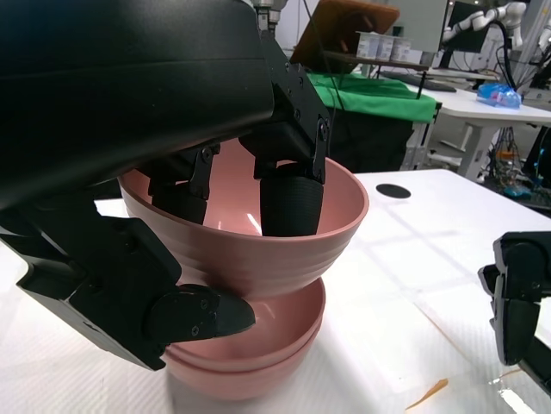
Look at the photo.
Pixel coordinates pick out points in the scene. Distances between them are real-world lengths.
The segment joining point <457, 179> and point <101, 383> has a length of 0.674 m.
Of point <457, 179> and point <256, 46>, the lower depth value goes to point <256, 46>.
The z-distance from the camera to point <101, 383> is 0.236 m.
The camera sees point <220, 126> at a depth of 0.075 m.
